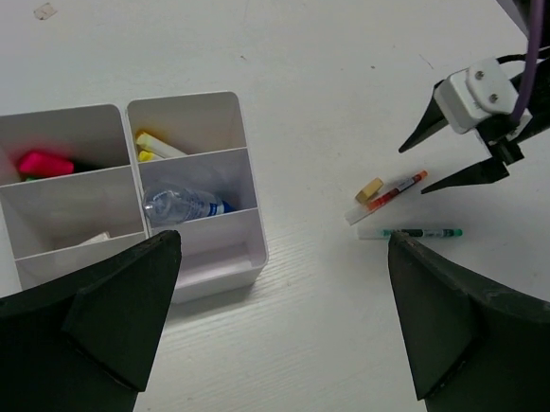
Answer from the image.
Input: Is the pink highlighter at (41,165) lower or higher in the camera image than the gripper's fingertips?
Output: higher
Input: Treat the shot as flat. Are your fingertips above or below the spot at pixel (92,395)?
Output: above
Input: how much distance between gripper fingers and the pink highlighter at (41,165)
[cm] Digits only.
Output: 26.6
